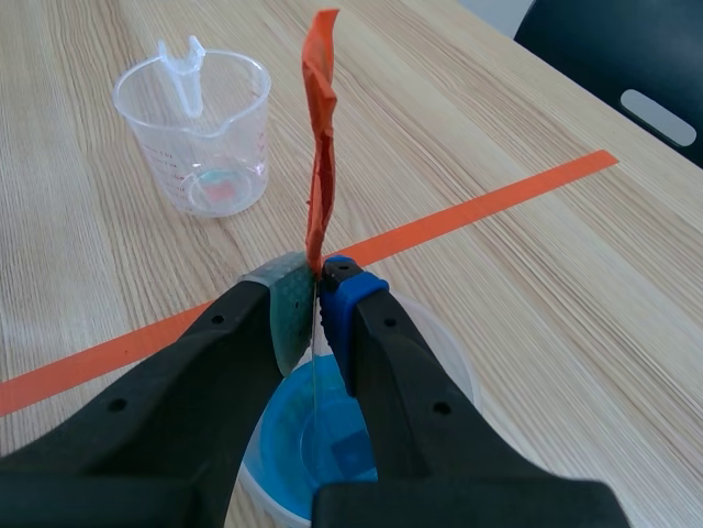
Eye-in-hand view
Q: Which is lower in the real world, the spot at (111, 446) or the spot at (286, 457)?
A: The spot at (286, 457).
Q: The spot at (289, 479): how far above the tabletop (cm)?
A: Approx. 1.7 cm.
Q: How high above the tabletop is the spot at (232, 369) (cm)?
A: Approx. 15.5 cm.
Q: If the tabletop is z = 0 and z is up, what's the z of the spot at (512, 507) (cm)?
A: Approx. 18.9 cm.
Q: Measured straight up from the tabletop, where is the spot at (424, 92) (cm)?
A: Approx. 0.0 cm.
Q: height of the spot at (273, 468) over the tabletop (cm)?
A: Approx. 1.8 cm.
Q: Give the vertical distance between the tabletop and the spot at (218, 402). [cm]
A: Approx. 15.5 cm.
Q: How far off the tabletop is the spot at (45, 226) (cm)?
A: Approx. 0.0 cm.
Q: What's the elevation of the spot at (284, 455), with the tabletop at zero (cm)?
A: Approx. 1.6 cm.
